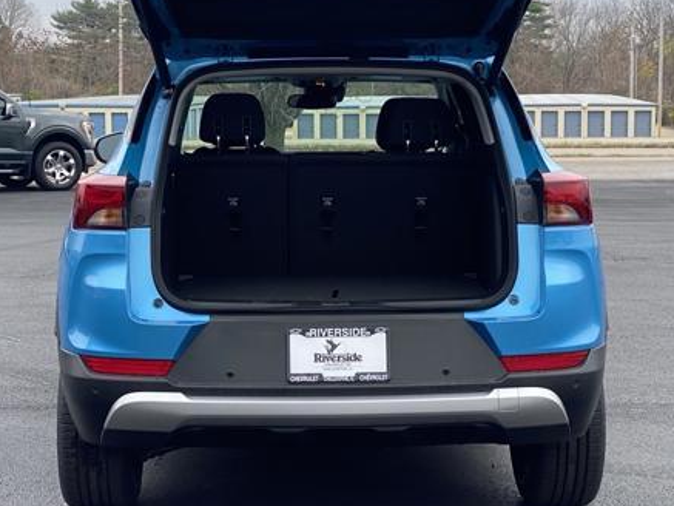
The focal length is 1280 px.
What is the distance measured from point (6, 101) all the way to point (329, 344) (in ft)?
53.4

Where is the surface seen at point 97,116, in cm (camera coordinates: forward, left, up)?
(3279, 613, 350)

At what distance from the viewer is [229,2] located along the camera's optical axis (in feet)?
14.6

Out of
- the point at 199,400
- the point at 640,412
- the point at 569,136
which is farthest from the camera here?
the point at 569,136

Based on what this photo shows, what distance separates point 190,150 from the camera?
17.9 feet

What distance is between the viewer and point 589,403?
4.04 m

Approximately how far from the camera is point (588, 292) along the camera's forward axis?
4.05 meters

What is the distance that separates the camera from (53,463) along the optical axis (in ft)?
17.0

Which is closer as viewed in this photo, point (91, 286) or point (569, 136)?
point (91, 286)

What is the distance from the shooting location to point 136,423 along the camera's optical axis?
3.85 m

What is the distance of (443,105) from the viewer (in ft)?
17.5

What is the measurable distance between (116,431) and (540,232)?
4.79ft

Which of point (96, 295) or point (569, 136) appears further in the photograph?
point (569, 136)

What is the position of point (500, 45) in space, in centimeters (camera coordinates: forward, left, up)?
(460, -59, 75)

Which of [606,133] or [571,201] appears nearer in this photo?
[571,201]

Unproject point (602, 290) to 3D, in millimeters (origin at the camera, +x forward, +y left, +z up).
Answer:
(4114, -852, -121)

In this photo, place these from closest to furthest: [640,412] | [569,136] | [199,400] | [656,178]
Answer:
[199,400]
[640,412]
[656,178]
[569,136]

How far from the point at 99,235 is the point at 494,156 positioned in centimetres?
133

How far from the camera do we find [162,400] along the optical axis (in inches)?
151

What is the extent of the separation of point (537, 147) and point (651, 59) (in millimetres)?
64200

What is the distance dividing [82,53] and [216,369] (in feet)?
205

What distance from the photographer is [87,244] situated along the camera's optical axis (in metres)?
4.01

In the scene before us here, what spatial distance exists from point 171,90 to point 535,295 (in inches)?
55.9
